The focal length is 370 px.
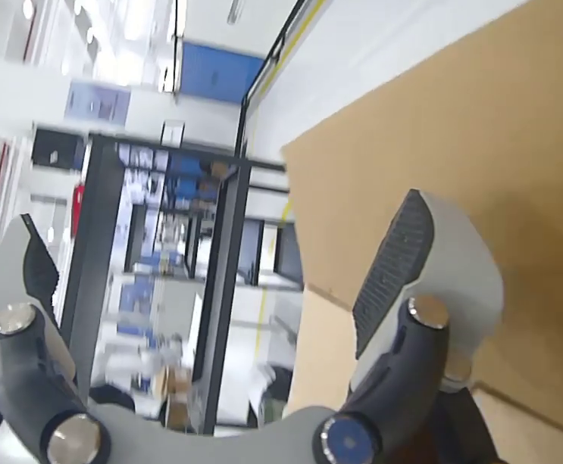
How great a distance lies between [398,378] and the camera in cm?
7.2

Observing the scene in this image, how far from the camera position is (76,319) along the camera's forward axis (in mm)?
732

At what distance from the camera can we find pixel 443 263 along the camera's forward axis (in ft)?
0.271

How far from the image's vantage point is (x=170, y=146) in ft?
2.294

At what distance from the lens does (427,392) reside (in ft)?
0.236
